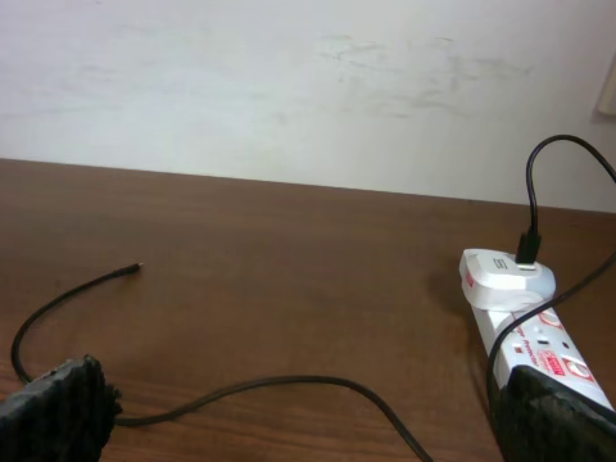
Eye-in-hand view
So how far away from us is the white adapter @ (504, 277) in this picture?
Depth: 343 millimeters.
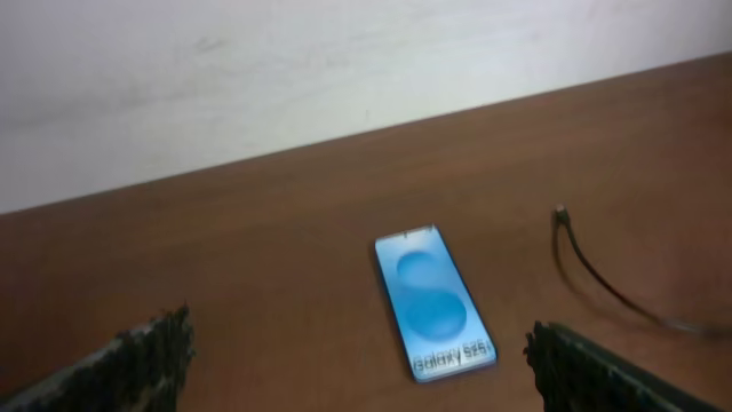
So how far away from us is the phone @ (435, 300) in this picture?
Depth: 354 millimeters.
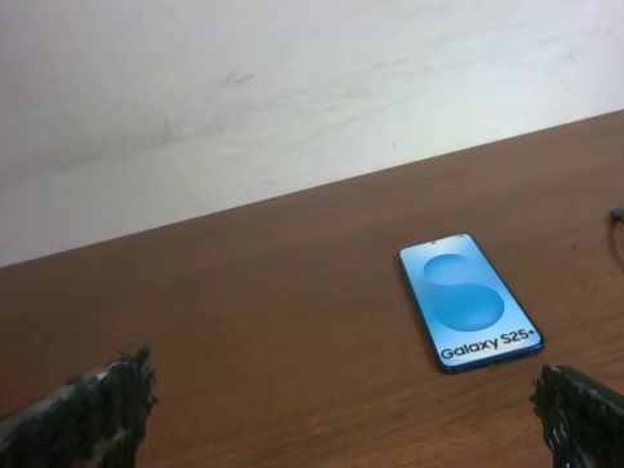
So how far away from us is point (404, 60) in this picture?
Depth: 550 millimeters.
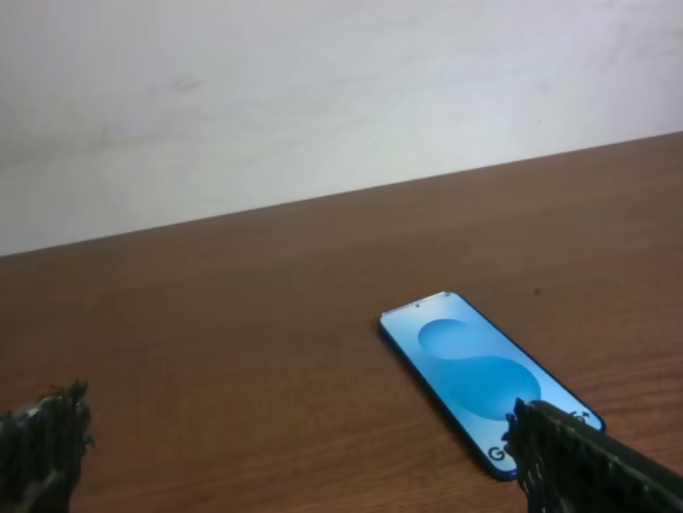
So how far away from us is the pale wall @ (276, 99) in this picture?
Depth: 560 millimeters.
